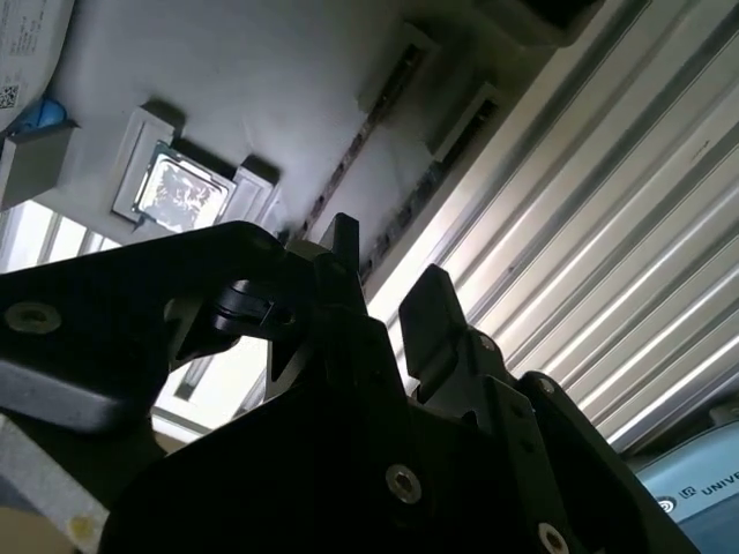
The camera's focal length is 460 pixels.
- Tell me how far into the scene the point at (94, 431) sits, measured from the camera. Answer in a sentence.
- The camera is separated from the point at (94, 431) by 6.3 centimetres.
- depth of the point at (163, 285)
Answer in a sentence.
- The point at (163, 285) has a depth from the camera of 8.2 centimetres.
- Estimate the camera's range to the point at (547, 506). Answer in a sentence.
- From the viewpoint of this photo, the point at (547, 506) is 6.9 centimetres away.
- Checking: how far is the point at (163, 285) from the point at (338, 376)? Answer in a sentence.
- The distance from the point at (163, 285) to the point at (338, 376) is 3.6 centimetres.
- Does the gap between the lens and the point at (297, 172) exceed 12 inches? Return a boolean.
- False
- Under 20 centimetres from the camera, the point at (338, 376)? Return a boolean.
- True
